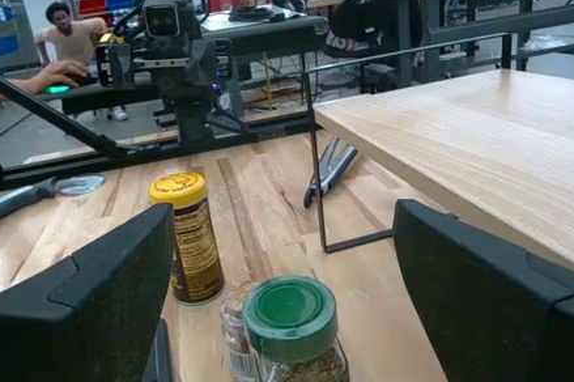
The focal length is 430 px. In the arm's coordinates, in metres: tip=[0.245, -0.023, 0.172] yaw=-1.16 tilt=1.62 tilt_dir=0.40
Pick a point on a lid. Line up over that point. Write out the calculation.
Lid: at (290, 318)
Going straight down, the gripper lands at: (307, 366)
Offset right in the image ≈ -0.003 m
Offset up in the image ≈ 0.063 m
Image right, in the arm's axes = (cos(yaw), sin(yaw)) = (cos(-1.16), sin(-1.16)) = (0.399, -0.917)
Image up, in the arm's axes = (-sin(yaw), cos(yaw)) = (0.917, 0.399)
Move = offset right × image right + offset up × image up = -0.003 × (0.399, -0.917) + 0.063 × (0.917, 0.399) = (0.057, 0.028) m
Target = tip + move = (0.245, -0.023) + (0.057, 0.028) = (0.302, 0.005) m
Length of the move = √(0.057² + 0.028²) = 0.064 m
Lined up already (within 0.02 m)? 0.064 ≥ 0.02, so no
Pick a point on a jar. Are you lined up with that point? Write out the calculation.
Jar: at (232, 317)
Going straight down, the gripper lands at: (307, 366)
Offset right in the image ≈ -0.041 m
Offset up in the image ≈ 0.134 m
Image right, in the arm's axes = (cos(yaw), sin(yaw)) = (cos(-1.16), sin(-1.16)) = (0.399, -0.917)
Image up, in the arm's axes = (-sin(yaw), cos(yaw)) = (0.917, 0.399)
Move = offset right × image right + offset up × image up = -0.041 × (0.399, -0.917) + 0.134 × (0.917, 0.399) = (0.107, 0.091) m
Target = tip + move = (0.245, -0.023) + (0.107, 0.091) = (0.352, 0.068) m
Length of the move = √(0.107² + 0.091²) = 0.140 m
Lined up (within 0.02 m)? 0.140 ≥ 0.02, so no
